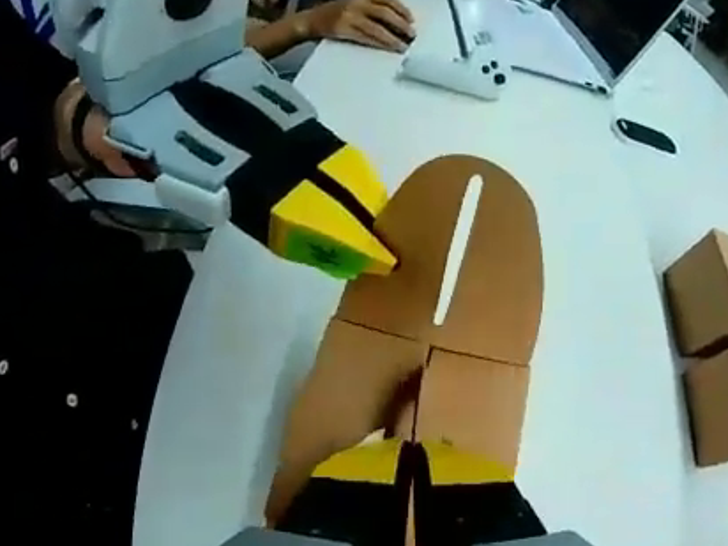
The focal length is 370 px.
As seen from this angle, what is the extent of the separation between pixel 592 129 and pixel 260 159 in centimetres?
45.5

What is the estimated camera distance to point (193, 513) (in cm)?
18.5

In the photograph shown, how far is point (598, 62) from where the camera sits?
0.465 metres

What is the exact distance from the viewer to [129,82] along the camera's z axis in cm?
11.3

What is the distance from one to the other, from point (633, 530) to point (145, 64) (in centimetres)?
40.6

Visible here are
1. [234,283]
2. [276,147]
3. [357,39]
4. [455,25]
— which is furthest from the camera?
[455,25]

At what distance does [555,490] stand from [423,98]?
0.407 metres

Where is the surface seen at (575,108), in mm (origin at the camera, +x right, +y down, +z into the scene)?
(288, -231, 423)

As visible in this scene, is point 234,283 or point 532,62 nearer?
point 234,283

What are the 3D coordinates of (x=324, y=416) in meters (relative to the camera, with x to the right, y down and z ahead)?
(-0.018, 0.061, 0.151)

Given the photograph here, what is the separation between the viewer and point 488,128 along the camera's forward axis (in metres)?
0.375

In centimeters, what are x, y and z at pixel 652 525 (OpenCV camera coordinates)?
(21.8, 20.6, 17.5)

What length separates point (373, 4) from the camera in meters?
0.417

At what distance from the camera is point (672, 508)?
0.180m

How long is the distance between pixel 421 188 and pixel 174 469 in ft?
0.747

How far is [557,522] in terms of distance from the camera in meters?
0.188

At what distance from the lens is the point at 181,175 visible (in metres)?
0.125

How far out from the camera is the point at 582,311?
0.882 feet

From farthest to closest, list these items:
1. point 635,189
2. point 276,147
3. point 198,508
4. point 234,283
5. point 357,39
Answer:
point 357,39 > point 635,189 > point 234,283 > point 198,508 > point 276,147

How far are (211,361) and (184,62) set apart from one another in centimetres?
18.6

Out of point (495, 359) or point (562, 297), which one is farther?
point (562, 297)

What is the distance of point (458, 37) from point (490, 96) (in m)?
0.183

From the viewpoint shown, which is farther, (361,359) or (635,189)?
(635,189)
